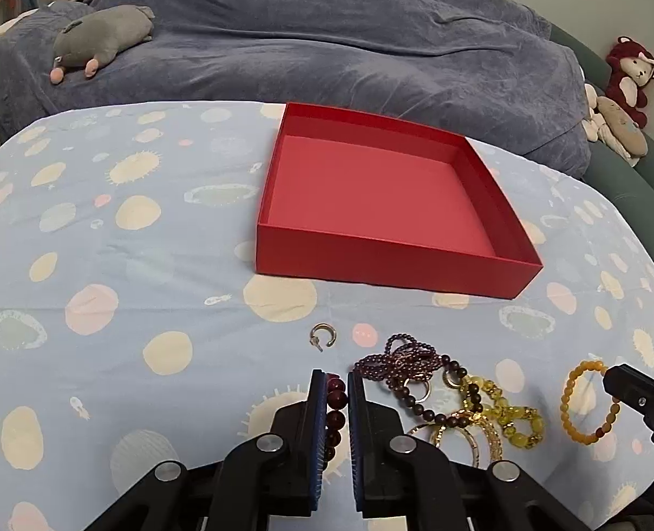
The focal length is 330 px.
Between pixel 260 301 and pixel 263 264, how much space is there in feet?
0.091

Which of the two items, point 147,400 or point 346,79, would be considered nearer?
point 147,400

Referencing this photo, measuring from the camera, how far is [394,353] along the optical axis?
0.214 meters

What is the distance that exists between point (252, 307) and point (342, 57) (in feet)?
3.119

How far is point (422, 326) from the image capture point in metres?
0.249

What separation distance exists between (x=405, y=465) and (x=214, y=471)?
1.76 inches

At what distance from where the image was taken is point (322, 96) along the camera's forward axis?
0.835 m

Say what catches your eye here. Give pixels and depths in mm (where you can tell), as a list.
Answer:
- dark red bead bracelet (335, 411)
- yellow ring (588, 406)
- grey plush toy (103, 37)
- blue-covered sofa (335, 37): 1032 mm
- empty red box (379, 195): 353 mm
- small gold ear ring (324, 335)

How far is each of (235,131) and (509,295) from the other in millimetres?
376

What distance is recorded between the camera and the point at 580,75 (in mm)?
1029

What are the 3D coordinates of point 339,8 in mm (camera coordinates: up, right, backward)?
(975, 37, -985)

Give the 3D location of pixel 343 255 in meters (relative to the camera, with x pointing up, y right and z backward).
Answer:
(0.007, 0.012, -0.239)

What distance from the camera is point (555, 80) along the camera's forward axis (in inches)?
39.67

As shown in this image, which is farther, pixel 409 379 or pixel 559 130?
pixel 559 130

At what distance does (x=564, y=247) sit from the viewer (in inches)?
14.64

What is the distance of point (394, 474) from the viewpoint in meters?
0.064

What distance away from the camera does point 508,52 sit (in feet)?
3.432

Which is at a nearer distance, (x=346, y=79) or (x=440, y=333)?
(x=440, y=333)
